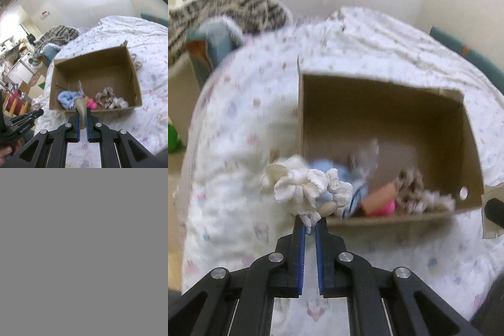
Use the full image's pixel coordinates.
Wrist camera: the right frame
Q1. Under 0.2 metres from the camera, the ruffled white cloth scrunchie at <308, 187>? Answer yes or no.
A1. Yes.

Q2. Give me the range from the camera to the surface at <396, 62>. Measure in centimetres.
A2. 69 centimetres or so.

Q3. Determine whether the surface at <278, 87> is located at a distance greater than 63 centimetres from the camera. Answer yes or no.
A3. No.

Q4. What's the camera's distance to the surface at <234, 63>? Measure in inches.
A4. Depth: 15 inches.

